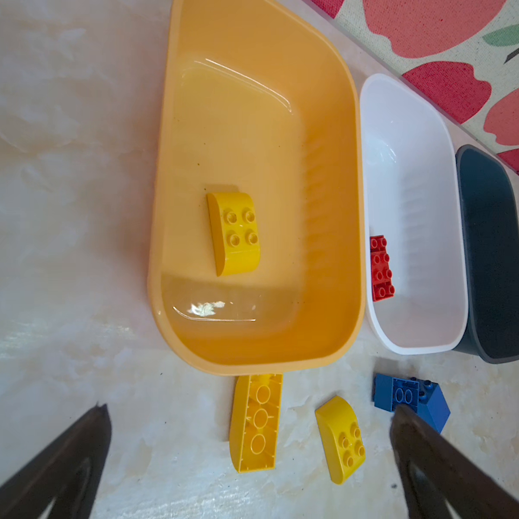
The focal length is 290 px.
### How far does the TCP still need to travel forward to reach the level of the yellow tub at (260, 120)?
[A] 45.3 centimeters [B] 87.0 centimeters [C] 23.6 centimeters
C

### How far sideways must you move the gripper to be aligned with the yellow tub at (260, 120)?
right by 1.3 centimeters

### how about the yellow tub at (260, 120), up or down from the gripper axis in the gripper cam?
[A] down [B] up
B

